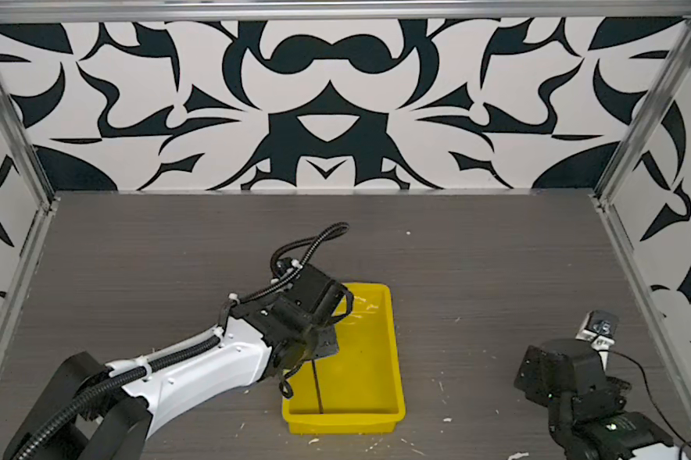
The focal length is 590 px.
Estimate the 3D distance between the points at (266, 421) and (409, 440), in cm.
22.2
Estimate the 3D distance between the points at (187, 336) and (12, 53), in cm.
72.5
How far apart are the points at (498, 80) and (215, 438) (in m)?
0.799
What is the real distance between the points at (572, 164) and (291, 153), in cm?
58.1
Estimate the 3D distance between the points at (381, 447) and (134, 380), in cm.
51.0
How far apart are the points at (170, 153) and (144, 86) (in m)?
0.155
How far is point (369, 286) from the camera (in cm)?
99.8
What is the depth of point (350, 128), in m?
1.165
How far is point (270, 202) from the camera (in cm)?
125.6
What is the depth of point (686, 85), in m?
1.037
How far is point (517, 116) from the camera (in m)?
1.148
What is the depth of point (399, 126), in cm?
116.0
